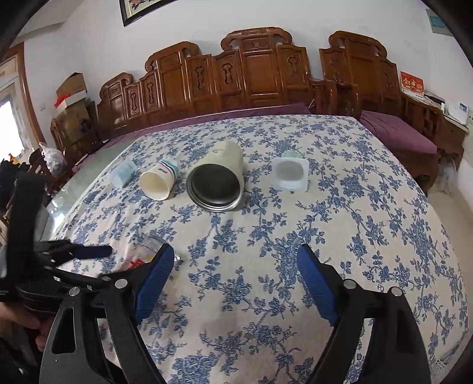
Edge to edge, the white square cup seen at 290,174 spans 65 millimeters.
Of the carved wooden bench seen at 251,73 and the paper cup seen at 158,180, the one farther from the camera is the carved wooden bench.
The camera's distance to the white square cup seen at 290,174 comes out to 300 millimeters.
